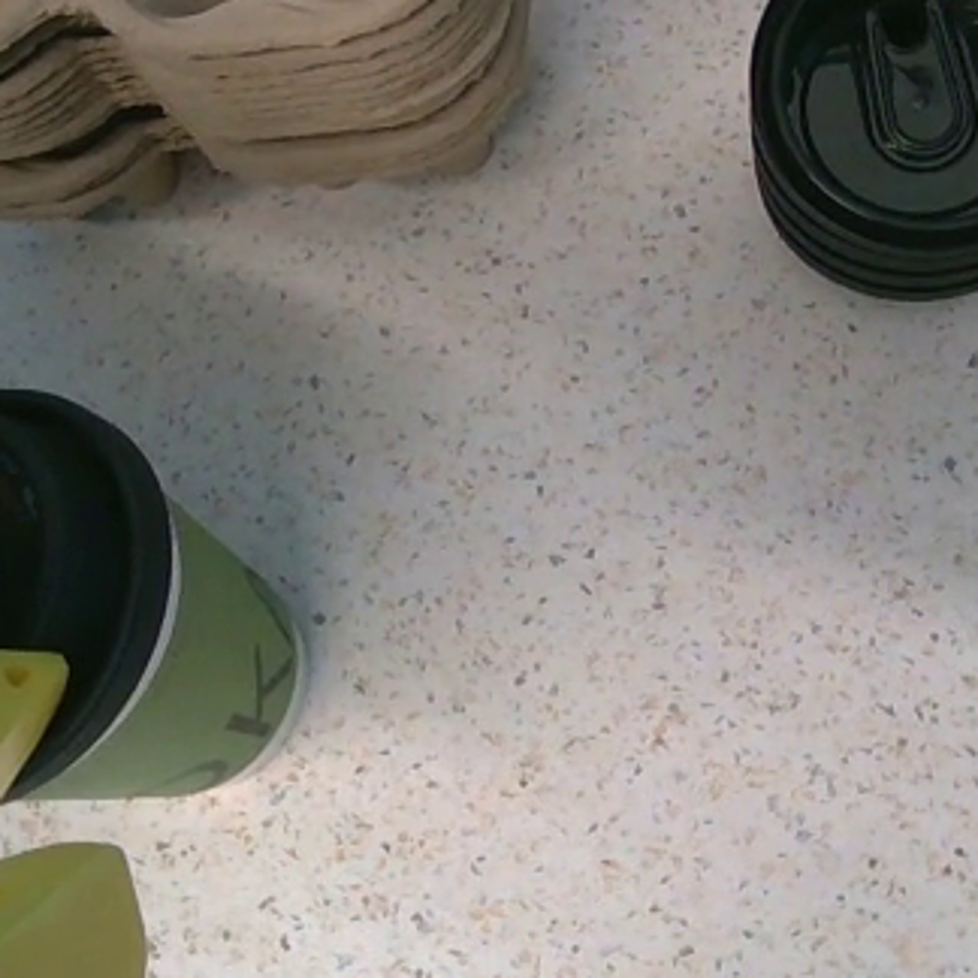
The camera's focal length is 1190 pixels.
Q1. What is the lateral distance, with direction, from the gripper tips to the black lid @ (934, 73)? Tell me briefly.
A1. Should be 8.6 cm right.

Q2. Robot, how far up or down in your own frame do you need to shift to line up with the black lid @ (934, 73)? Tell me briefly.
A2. Approximately 2.7 cm up.

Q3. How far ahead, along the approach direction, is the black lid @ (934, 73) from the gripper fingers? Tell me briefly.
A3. Still 25.5 cm.

